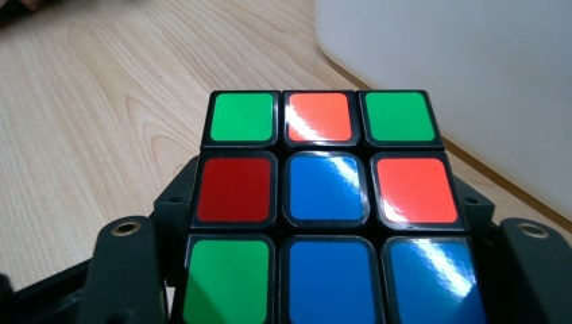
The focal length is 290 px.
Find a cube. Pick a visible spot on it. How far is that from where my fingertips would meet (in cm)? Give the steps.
Where the fingertips would meet: pixel (308, 179), depth ~ 11.2 cm
Cube: pixel (323, 203), depth ~ 6.6 cm
Forward = object depth - fingertip depth = 6.6 - 11.2 = -4.6 cm
Right of the fingertips ~ 0.0 cm
Down from the fingertips ~ 0.3 cm
Total distance = sqrt(forward**2 + right**2 + down**2) = sqrt((-4.6)**2 + 0.0**2 + 0.3**2) = 4.6 cm
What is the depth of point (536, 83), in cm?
10.7
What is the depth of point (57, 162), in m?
0.179
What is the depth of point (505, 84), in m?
0.116
